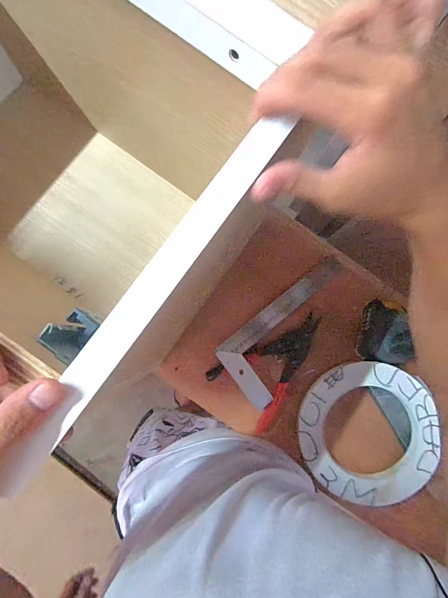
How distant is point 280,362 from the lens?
58.8 cm

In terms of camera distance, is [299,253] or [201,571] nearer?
[201,571]

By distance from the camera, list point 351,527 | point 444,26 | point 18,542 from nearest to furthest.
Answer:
1. point 351,527
2. point 444,26
3. point 18,542

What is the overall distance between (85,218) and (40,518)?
134.8 cm

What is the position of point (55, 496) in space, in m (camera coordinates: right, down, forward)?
(-0.710, 0.830, 1.333)

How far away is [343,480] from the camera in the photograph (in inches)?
22.15

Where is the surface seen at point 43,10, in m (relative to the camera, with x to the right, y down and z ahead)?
(-0.215, -0.343, 0.377)

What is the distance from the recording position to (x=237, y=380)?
0.560 m

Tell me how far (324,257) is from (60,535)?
5.024ft

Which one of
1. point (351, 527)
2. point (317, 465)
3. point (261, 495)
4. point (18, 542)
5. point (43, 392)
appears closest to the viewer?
point (43, 392)

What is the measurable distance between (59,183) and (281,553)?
2.101ft

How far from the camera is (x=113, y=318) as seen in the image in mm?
198

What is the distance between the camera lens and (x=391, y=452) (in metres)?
0.594

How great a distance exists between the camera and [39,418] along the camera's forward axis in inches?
6.92

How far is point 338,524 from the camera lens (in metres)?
0.265

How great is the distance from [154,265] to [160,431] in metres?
0.546

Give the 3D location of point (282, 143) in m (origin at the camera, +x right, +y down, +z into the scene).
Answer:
(0.041, -0.108, 0.222)

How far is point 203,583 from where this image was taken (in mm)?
227

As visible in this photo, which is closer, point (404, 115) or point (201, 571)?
point (404, 115)

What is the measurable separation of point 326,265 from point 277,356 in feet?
0.655

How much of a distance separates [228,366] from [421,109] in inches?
17.76

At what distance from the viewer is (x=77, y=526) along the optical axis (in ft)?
4.429

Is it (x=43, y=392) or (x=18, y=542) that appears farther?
(x=18, y=542)
